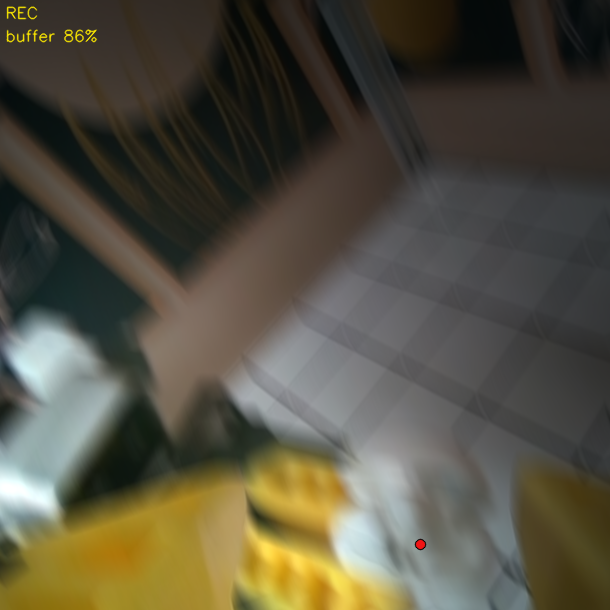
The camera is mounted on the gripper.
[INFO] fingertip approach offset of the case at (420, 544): 24 millimeters
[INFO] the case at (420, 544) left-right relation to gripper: Right
